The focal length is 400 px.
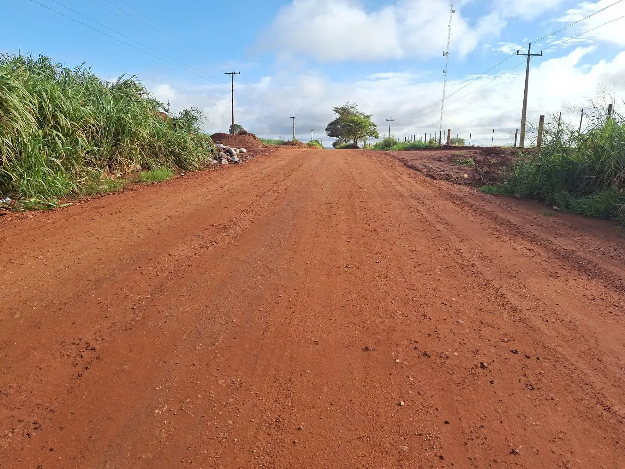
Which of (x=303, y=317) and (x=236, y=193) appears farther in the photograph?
(x=236, y=193)

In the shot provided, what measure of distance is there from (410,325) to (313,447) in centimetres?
135

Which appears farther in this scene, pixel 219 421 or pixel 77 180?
pixel 77 180

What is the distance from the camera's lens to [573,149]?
810cm

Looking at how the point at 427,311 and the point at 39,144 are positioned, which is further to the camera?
the point at 39,144

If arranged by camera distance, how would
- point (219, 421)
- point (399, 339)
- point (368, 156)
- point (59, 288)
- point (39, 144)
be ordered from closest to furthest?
point (219, 421) < point (399, 339) < point (59, 288) < point (39, 144) < point (368, 156)

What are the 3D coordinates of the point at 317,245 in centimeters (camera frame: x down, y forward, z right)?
(14, 476, 6)

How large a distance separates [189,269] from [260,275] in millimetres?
719

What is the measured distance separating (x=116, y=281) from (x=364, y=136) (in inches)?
2448

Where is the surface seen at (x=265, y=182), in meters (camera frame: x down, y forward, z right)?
(-1.22, 9.44, -1.10)

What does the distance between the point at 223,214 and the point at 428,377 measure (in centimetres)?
446

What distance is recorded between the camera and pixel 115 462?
186cm

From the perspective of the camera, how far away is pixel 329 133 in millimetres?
68500

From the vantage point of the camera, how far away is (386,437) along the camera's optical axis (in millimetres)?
2023

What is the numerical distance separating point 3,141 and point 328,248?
5.31m

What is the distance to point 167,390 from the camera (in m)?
2.31

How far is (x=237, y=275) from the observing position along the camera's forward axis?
3.87 m

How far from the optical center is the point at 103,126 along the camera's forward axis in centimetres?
894

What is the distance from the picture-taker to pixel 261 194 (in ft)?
26.0

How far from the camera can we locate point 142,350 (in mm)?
2672

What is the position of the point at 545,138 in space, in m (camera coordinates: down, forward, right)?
(-2.10, 8.77, 5.13)

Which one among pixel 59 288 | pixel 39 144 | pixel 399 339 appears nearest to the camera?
pixel 399 339

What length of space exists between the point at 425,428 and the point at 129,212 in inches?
219
